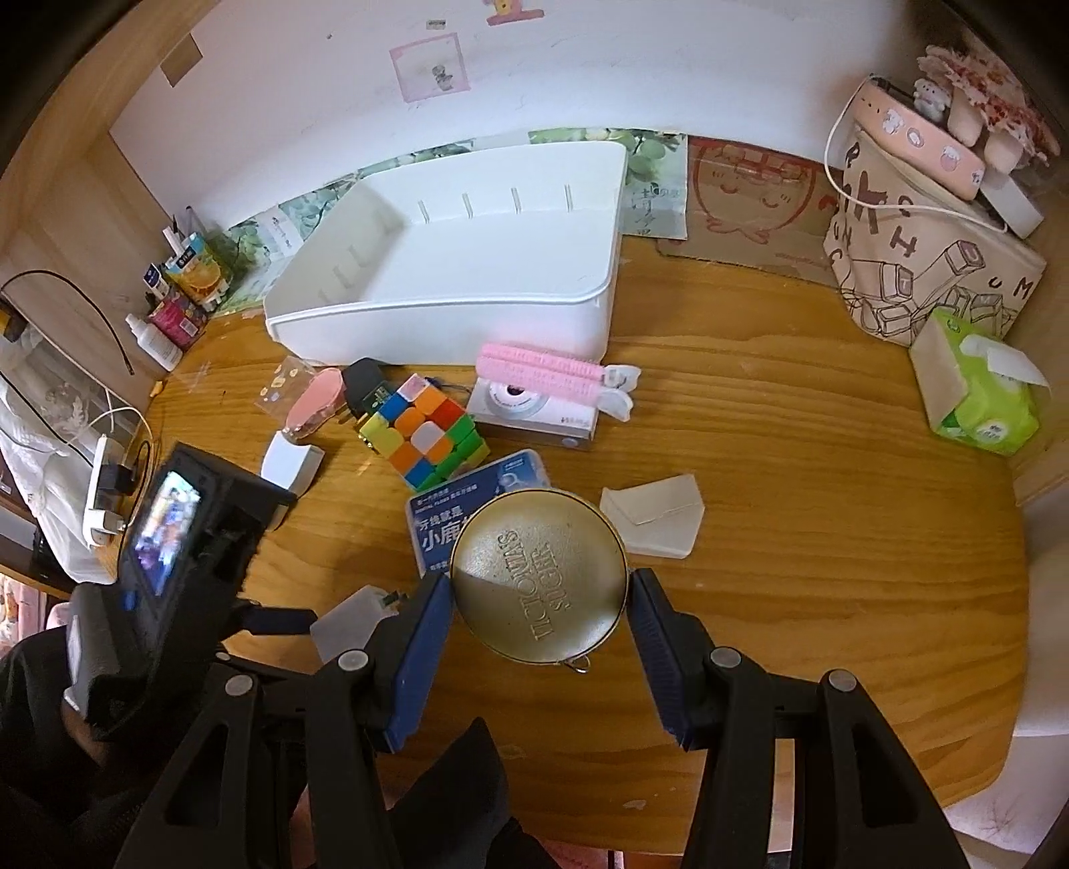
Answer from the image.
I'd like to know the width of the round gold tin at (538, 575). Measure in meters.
Around 0.051 meters across.

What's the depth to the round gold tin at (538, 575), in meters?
The depth is 0.113 meters.

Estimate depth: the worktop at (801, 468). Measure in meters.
Close to 0.246 meters.

